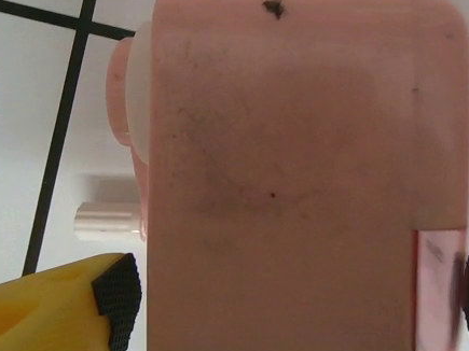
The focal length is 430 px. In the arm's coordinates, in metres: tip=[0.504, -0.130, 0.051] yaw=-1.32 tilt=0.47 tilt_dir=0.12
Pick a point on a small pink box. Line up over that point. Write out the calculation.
Small pink box: pixel (297, 171)
Spot straight below the gripper: (300, 275)
Gap right in the image ≈ -0.002 m
Gap up in the image ≈ 0.025 m
Image right, in the arm's axes = (cos(yaw), sin(yaw)) = (cos(-1.32), sin(-1.32)) = (0.248, -0.969)
Image up, in the arm's axes = (-sin(yaw), cos(yaw)) = (0.969, 0.248)
Move = gap right × image right + gap up × image up = -0.002 × (0.248, -0.969) + 0.025 × (0.969, 0.248) = (0.024, 0.008) m
Target = tip + move = (0.504, -0.130) + (0.024, 0.008) = (0.528, -0.122) m
Length of the move = √(0.024² + 0.008²) = 0.025 m
Lined up before the move (within 0.02 m)? 0.025 ≥ 0.02, so no
